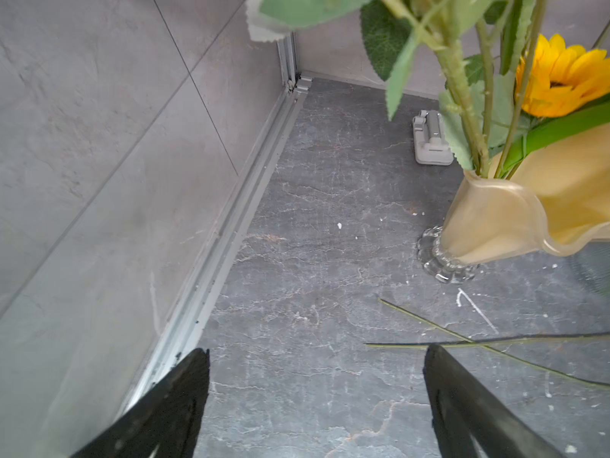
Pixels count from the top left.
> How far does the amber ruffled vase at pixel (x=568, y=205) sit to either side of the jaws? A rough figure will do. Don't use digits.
Right twenty-four centimetres
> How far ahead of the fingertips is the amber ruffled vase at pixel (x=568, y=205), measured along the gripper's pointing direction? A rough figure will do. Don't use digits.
Sixteen centimetres
